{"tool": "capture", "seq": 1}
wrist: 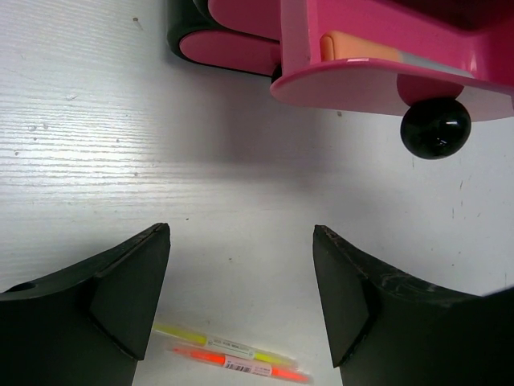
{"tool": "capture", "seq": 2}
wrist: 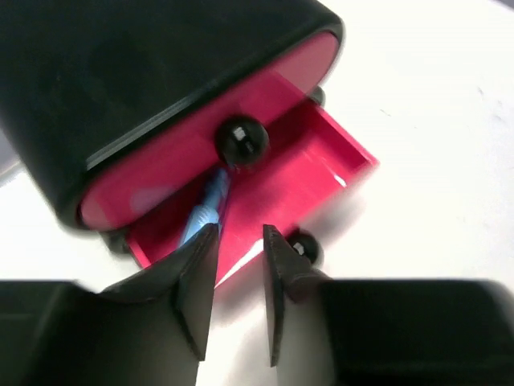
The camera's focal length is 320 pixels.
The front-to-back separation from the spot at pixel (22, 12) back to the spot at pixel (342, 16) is 26 cm.
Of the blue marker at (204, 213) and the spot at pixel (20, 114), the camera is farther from the blue marker at (204, 213).
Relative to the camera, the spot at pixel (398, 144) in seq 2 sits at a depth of 35 cm.
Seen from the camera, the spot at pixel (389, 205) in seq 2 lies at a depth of 32 cm.
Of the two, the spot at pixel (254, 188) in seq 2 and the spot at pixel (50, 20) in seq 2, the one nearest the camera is the spot at pixel (50, 20) in seq 2.
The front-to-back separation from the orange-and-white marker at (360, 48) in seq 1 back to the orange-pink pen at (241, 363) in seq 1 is 13 cm.
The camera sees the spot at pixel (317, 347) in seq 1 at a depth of 31 cm.
